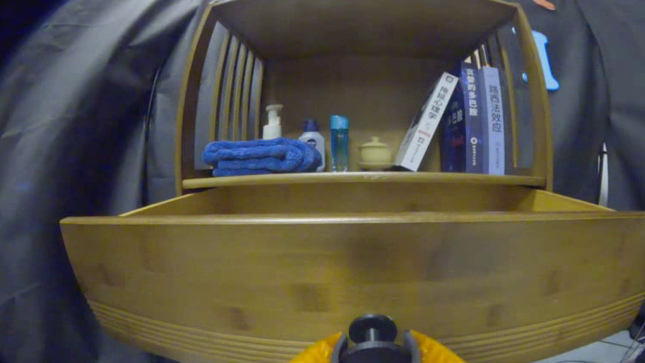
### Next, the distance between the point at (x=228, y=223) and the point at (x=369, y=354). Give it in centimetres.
11.0 cm

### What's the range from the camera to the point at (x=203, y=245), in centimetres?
15.7 cm

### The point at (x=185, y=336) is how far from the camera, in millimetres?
161 mm

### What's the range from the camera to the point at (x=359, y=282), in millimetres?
144 mm

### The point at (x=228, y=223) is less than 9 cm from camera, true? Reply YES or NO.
NO

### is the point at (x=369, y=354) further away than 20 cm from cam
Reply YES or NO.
NO

